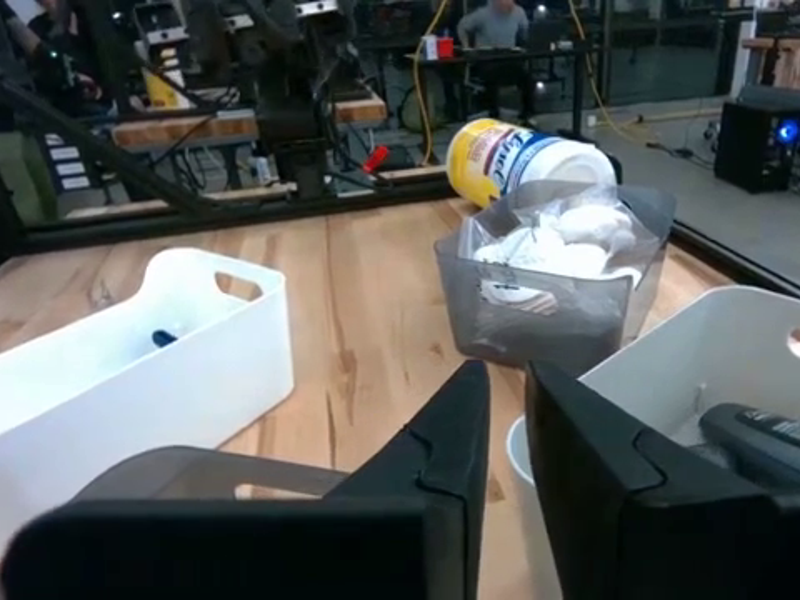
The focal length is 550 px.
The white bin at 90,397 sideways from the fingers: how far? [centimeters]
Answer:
Left 18.7 centimeters
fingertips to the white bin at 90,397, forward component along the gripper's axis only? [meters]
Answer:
About 0.125 meters
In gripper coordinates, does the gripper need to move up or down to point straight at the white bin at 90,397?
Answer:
Down
